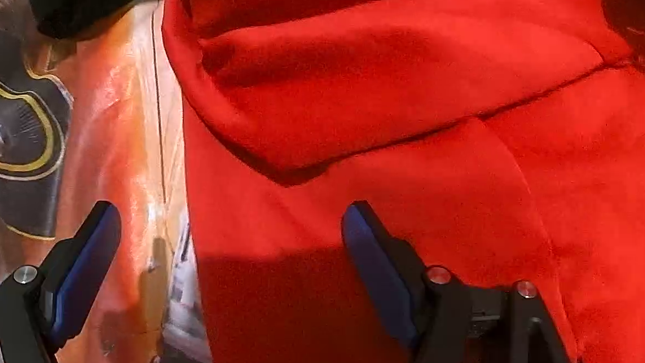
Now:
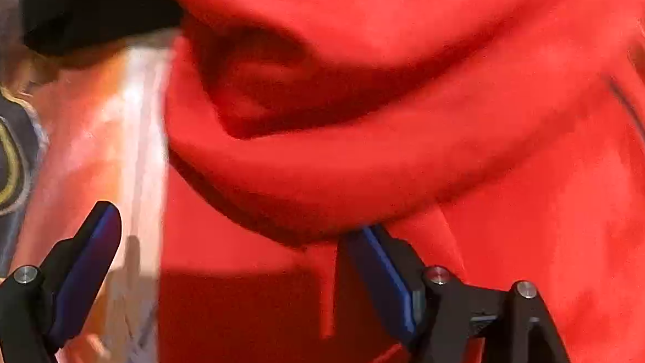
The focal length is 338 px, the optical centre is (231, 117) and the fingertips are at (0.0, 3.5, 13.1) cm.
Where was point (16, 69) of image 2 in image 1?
[38, 54]
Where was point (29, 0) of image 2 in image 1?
out of view
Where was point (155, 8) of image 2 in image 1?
out of view
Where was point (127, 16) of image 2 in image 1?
out of view
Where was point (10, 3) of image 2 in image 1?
[21, 2]
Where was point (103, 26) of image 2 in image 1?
[106, 0]
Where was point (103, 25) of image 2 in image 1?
out of view
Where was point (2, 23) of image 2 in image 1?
[18, 19]
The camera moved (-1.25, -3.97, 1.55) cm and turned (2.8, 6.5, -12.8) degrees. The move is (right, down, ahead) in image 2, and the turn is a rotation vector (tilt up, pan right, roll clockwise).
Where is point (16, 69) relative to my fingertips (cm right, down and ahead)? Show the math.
In image 1: (38, 54)
Lens distortion: too large to triangulate
Depth ≈ 19.5 cm
Right of the camera ≈ -14.7 cm
Down from the camera ≈ -3.2 cm
Offset = (right, down, depth) − fingertips = (-14.7, -3.2, 19.5) − (0.0, 3.5, 13.1) = (-14.7, -6.7, 6.4) cm
Would the fingertips close on that exact spot? no
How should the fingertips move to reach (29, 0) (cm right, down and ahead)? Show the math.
In image 1: out of view, so can't triangulate
Depth ≈ 17.6 cm
Right of the camera ≈ -12.8 cm
Down from the camera ≈ -7.3 cm
Offset = (right, down, depth) − fingertips = (-12.8, -7.3, 17.6) − (0.0, 3.5, 13.1) = (-12.8, -10.8, 4.5) cm
Would the fingertips close on that exact spot? no
